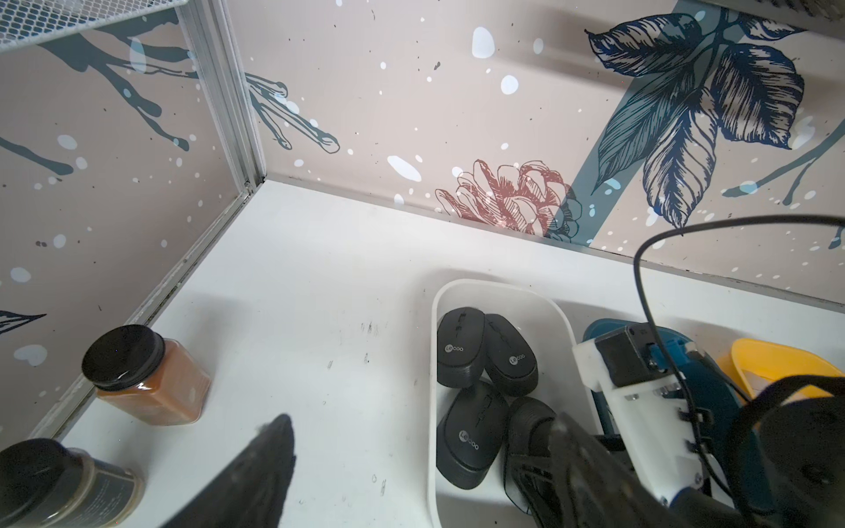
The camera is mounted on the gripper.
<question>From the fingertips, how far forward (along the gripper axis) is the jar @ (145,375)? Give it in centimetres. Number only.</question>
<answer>9</answer>
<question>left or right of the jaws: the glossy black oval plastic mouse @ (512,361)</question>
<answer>right</answer>
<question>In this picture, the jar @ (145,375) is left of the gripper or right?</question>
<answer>left</answer>
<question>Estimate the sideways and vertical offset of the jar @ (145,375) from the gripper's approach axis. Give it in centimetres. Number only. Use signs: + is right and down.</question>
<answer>-20, 8</answer>
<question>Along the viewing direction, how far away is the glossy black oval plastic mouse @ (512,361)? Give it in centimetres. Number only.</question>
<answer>34</answer>
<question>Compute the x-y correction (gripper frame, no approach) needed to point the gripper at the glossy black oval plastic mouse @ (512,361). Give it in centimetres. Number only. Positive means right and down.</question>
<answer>10, 16</answer>
